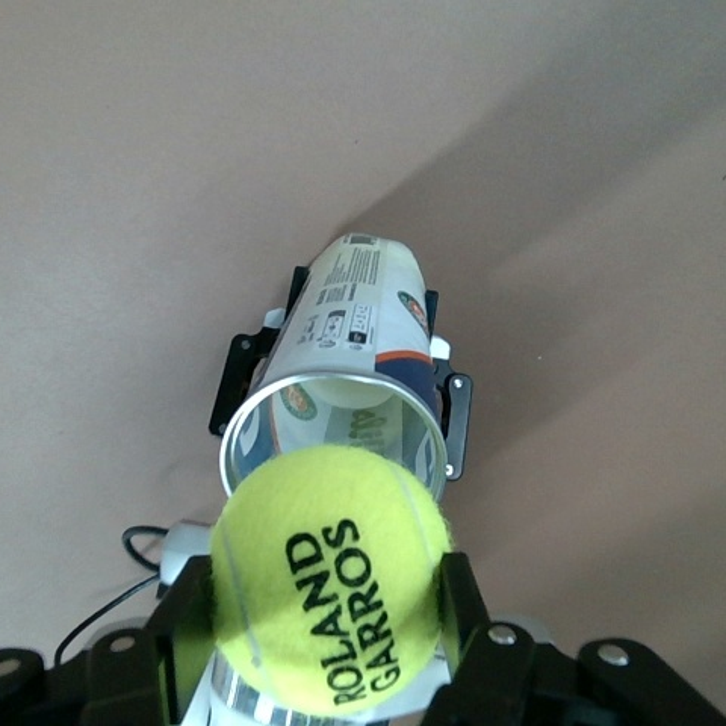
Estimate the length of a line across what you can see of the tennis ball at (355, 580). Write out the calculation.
Actual span ≈ 5.4 cm
Edge pixels: (212, 580), (436, 580)
Span in pixels = 436 − 212 = 224 px
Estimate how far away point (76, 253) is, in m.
0.375
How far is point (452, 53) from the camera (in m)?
0.322
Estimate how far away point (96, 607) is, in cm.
52.6
